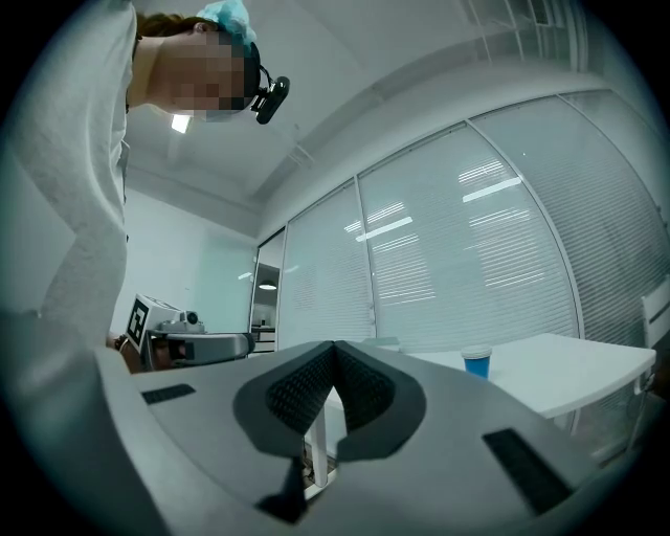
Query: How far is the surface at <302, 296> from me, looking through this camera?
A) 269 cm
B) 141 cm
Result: B
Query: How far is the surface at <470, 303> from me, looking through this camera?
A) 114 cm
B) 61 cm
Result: B
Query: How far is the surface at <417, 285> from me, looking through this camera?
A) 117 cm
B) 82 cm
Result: B
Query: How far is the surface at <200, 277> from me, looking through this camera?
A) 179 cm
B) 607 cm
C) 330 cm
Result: A
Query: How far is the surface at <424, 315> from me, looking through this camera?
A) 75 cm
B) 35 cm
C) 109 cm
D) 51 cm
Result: A
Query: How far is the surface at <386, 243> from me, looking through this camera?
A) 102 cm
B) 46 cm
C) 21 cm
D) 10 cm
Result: A
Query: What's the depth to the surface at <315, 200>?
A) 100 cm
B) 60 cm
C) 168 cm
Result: C
